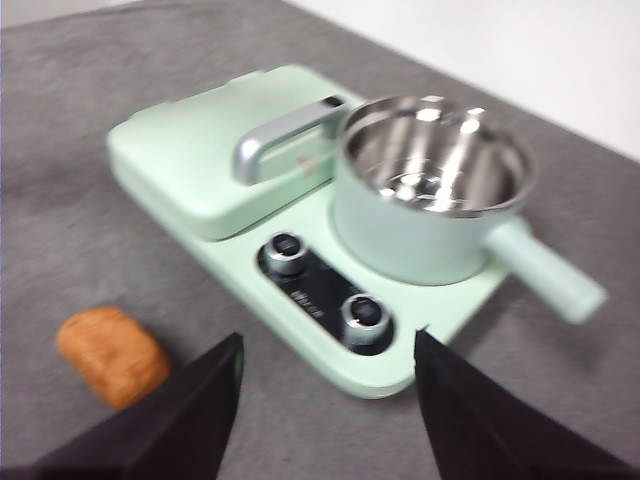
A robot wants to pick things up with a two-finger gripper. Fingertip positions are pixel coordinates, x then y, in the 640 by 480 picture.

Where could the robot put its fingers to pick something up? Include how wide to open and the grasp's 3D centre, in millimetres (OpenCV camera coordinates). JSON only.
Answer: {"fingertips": [[255, 270], [314, 247]], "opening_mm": 55, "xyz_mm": [-34, 16, 369]}

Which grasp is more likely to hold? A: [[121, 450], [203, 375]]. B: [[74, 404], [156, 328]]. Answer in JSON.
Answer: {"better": "B", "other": "misses"}

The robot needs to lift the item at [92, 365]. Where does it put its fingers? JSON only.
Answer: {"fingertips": [[73, 395], [157, 332]]}

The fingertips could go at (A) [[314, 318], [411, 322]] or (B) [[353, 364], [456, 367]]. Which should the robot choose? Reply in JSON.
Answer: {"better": "A", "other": "misses"}

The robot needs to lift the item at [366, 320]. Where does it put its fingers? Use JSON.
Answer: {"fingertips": [[328, 311], [399, 334]]}

